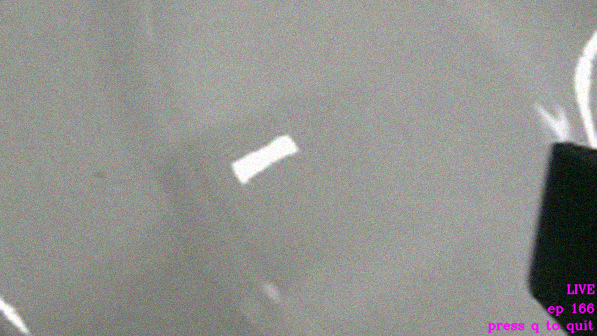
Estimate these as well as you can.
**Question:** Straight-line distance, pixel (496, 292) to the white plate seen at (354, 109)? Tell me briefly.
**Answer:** approx 1.9 in

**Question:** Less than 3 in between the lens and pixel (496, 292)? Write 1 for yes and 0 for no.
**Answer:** 0

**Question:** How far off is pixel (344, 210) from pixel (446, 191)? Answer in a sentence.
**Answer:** My estimate is 1.1 in.

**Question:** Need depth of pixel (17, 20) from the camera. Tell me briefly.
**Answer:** Close to 3.4 in.

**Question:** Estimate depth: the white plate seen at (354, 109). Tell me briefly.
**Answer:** 5.9 in, roughly.

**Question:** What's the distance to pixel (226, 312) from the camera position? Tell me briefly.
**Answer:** 3.6 in, roughly.

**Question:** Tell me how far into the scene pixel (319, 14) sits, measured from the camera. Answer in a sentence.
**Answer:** It's about 6.1 in away.

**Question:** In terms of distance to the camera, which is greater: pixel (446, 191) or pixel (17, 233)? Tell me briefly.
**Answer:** Farther: pixel (446, 191)

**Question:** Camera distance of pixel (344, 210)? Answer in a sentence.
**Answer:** Its depth is about 5.4 in.

